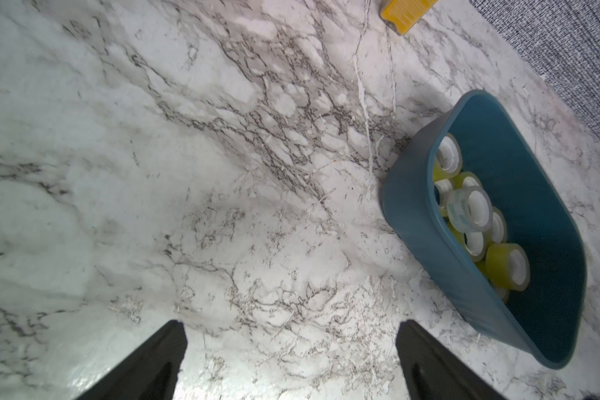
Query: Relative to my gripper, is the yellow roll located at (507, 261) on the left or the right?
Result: Right.
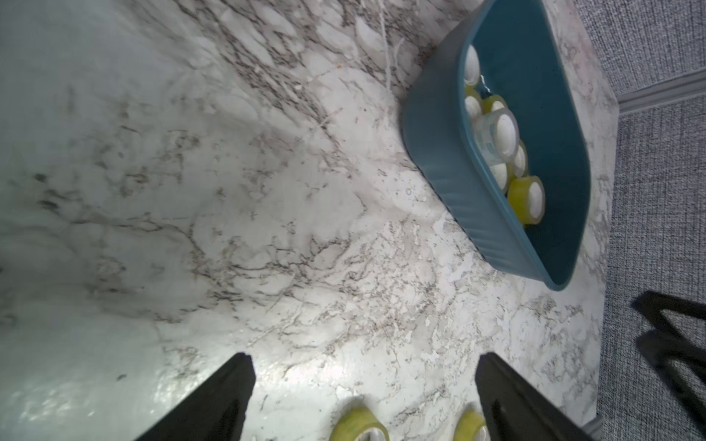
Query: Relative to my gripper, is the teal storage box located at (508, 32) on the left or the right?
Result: Right.
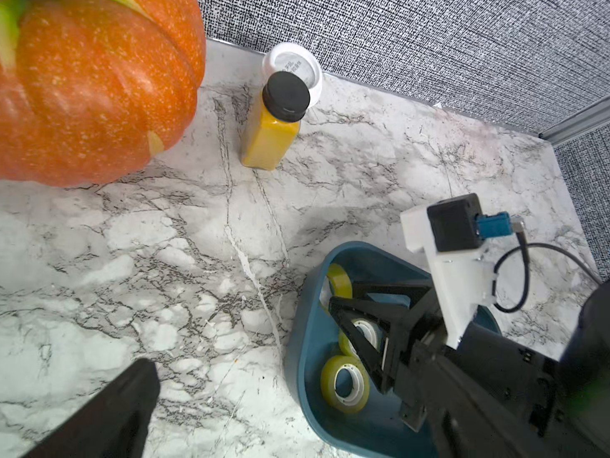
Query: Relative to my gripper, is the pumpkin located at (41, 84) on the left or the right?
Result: Left.
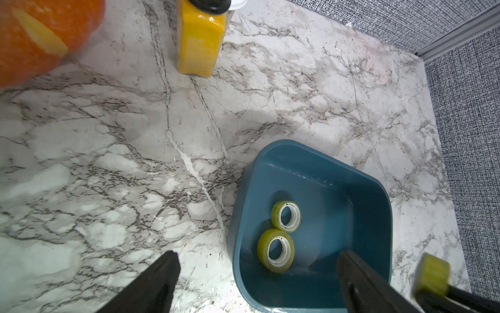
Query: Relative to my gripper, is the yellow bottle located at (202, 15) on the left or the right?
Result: Left.
